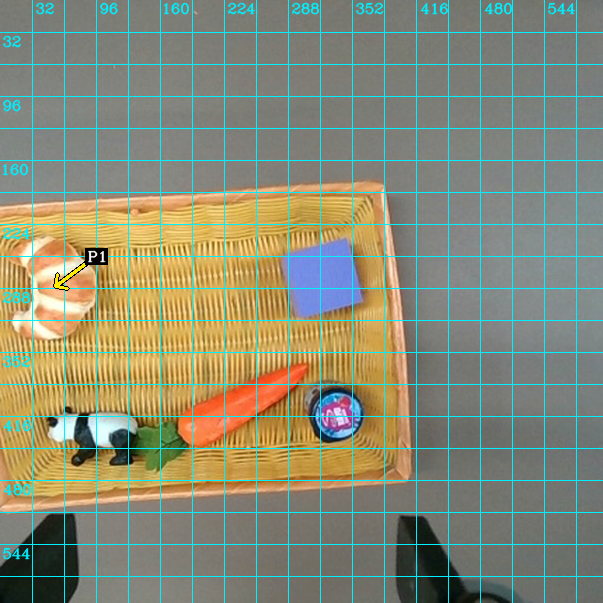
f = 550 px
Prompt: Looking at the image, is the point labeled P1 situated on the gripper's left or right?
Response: left

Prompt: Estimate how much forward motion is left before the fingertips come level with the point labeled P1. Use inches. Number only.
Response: 13.8

